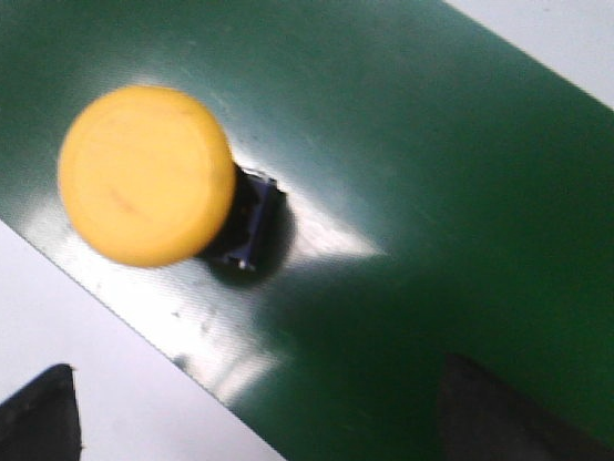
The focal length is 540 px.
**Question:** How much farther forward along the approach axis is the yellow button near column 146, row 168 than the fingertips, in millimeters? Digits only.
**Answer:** 9

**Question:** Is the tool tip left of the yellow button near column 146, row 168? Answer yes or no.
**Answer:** No

